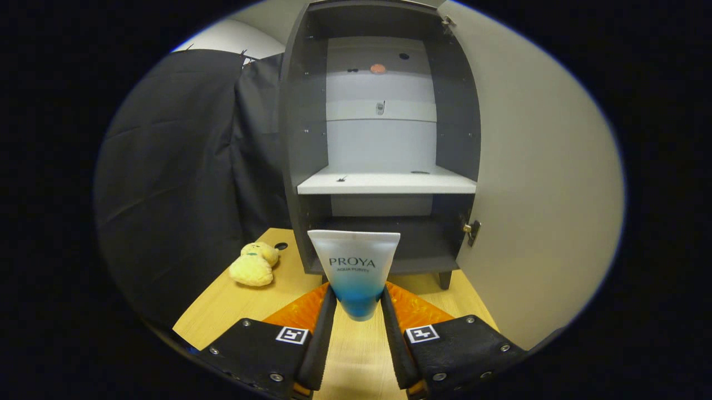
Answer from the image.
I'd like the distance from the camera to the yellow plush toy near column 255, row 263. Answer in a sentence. Seen from the camera, the yellow plush toy near column 255, row 263 lies at a depth of 379mm.
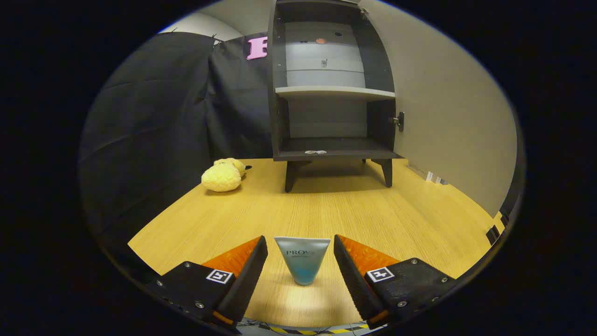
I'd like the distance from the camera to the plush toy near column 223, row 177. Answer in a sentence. Seen from the camera, the plush toy near column 223, row 177 lies at a depth of 399mm.
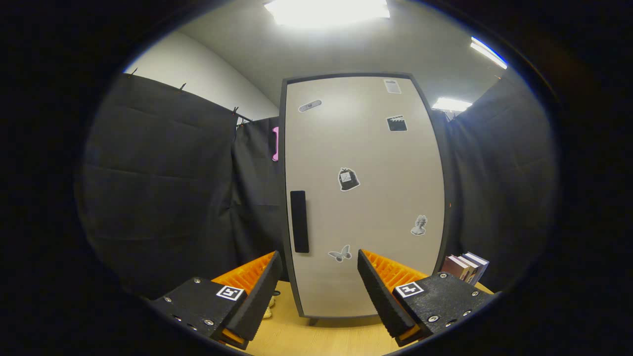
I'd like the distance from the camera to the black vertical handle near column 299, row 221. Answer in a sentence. Seen from the camera, the black vertical handle near column 299, row 221 lies at a depth of 307mm.
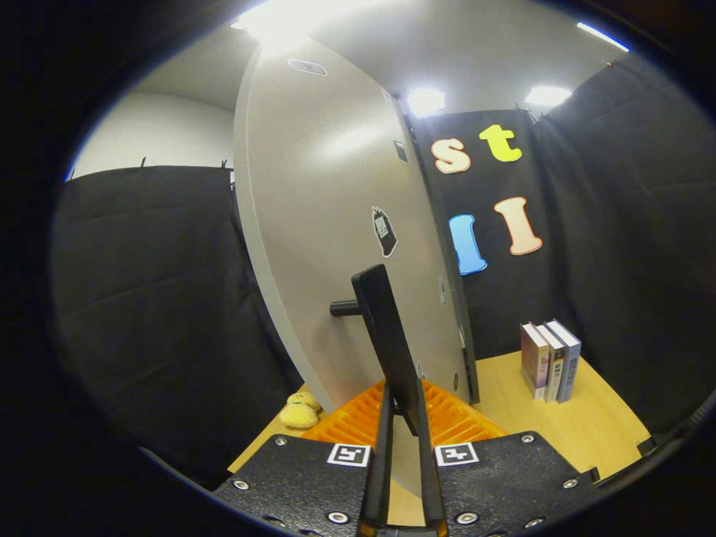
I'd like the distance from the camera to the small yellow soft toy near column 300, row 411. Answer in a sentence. Seen from the camera, the small yellow soft toy near column 300, row 411 lies at a depth of 614mm.
